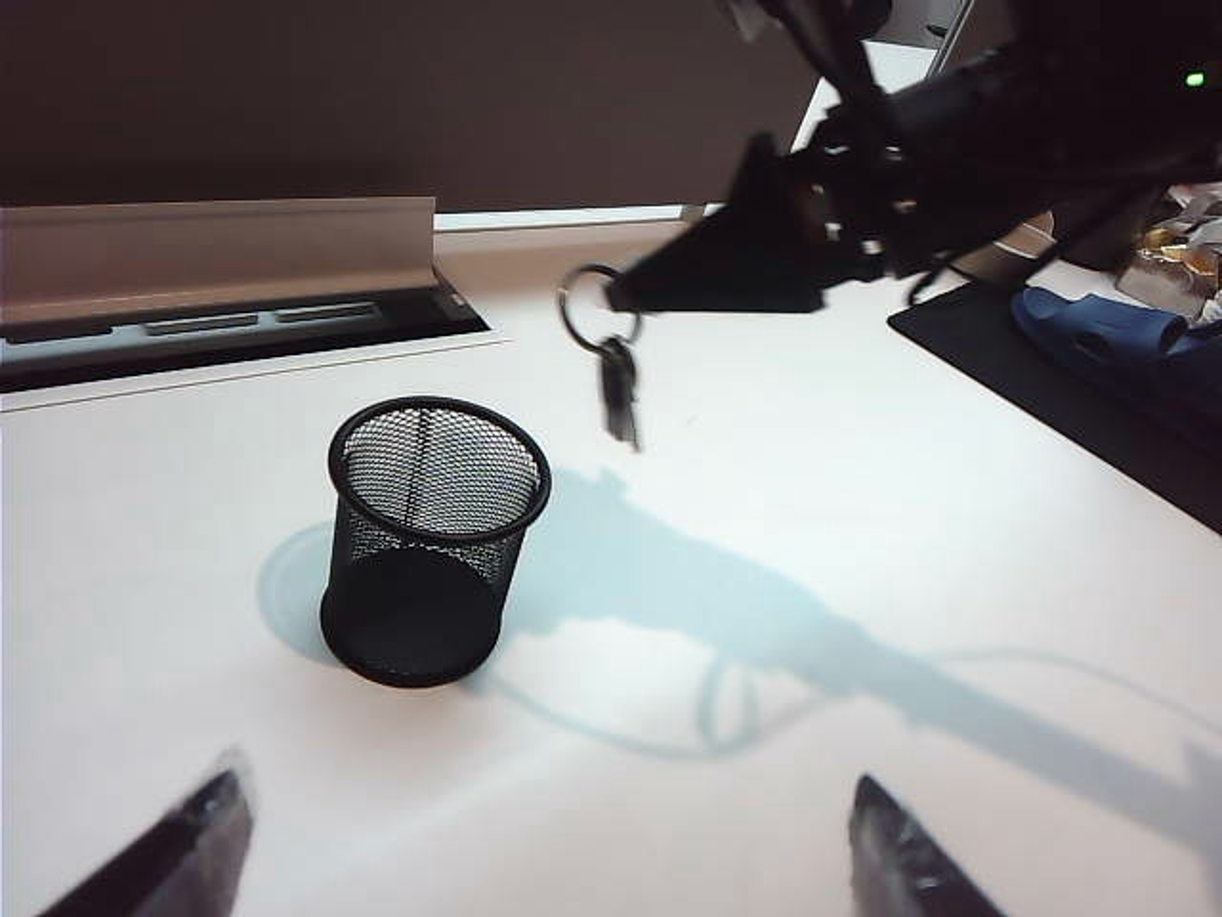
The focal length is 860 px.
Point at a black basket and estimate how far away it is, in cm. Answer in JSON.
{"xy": [443, 486], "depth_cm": 40.8}
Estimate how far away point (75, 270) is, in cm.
52.7
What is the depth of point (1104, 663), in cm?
52.6
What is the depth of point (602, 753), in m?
0.385
